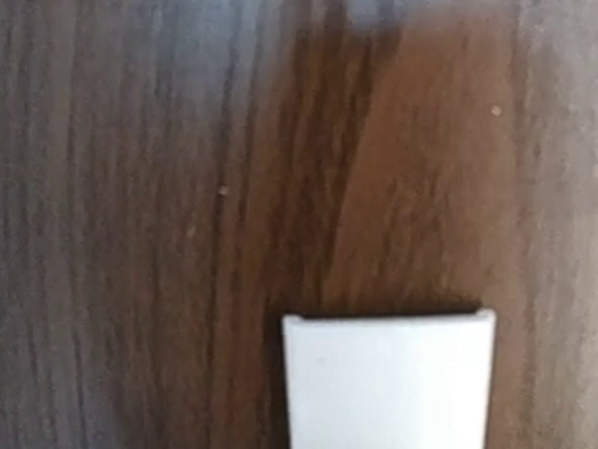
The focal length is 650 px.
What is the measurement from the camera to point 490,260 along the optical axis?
0.287ft

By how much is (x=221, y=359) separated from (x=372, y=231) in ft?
0.10

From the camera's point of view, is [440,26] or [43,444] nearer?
[440,26]

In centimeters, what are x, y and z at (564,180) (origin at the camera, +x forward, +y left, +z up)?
(8.4, -3.6, 0.6)

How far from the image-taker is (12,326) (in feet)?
0.33

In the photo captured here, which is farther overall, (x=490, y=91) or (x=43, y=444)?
(x=43, y=444)

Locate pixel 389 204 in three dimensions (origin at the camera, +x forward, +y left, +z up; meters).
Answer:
(0.087, -0.012, 0.003)

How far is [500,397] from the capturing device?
0.09 m

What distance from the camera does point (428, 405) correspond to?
0.09m

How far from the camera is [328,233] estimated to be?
0.294 ft

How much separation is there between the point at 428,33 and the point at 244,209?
34 mm

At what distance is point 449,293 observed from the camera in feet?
0.29

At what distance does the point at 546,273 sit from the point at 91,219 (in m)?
0.07

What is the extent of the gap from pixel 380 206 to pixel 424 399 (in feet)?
0.09

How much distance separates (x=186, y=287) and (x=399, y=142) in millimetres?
37

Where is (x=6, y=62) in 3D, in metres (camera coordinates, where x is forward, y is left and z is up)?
(0.089, 0.044, 0.024)

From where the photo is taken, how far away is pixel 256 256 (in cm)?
9.1

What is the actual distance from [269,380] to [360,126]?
4.0cm

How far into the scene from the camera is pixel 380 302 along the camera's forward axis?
0.09m

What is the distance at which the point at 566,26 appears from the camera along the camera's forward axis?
79 millimetres
